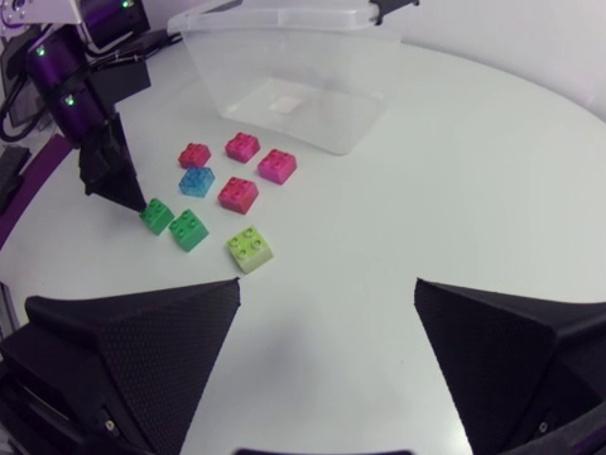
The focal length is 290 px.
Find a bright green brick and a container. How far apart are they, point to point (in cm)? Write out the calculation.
Bright green brick: pixel (250, 252), depth ≈ 24.6 cm
Container: pixel (296, 57), depth ≈ 24.8 cm
Offset in the image plane ≈ 18.9 cm
Depth offset = 24.8 - 24.6 = 0.2 cm
Straight-line distance = √(offset in the image plane² + depth offset²) = √(18.9² + 0.2²) = 18.9 cm
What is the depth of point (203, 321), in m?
0.075
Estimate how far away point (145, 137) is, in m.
0.412
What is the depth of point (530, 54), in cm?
43.8
